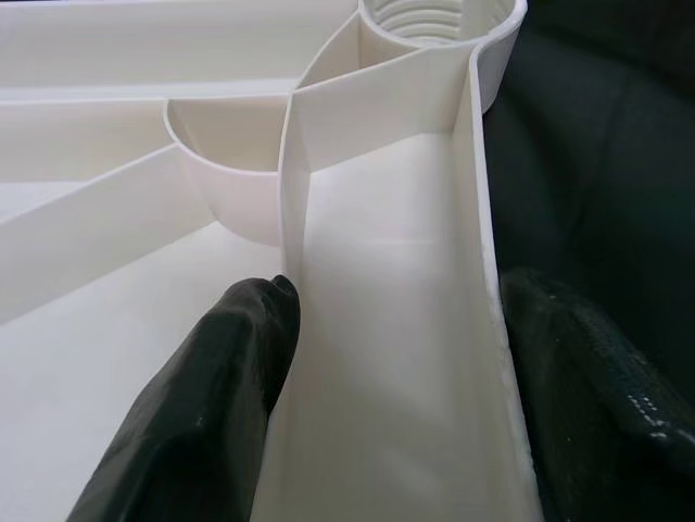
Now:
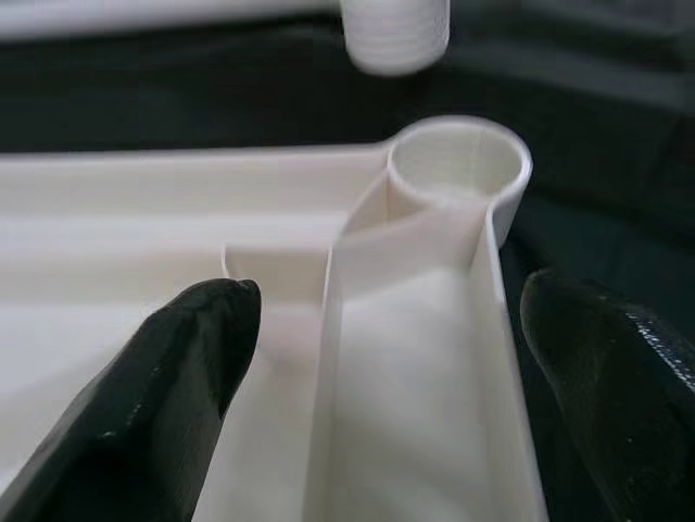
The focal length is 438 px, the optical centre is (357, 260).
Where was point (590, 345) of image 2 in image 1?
on the gripper
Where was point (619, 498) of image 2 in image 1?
on the gripper
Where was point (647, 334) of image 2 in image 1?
on the gripper
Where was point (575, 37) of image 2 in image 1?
out of view
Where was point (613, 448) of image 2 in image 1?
on the gripper
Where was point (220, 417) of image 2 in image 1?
on the gripper
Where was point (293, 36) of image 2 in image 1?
out of view
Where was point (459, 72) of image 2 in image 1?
out of view
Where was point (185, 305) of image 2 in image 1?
on the gripper
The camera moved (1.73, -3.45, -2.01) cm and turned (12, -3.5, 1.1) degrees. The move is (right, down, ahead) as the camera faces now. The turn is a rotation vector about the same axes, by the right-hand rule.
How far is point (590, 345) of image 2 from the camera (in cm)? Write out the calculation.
Same point in image 1: it moves with the camera, so can't triangulate
Depth by eye ≈ 7.5 cm
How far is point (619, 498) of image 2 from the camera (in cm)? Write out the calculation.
Same point in image 1: it moves with the camera, so can't triangulate
Depth by eye ≈ 6.7 cm
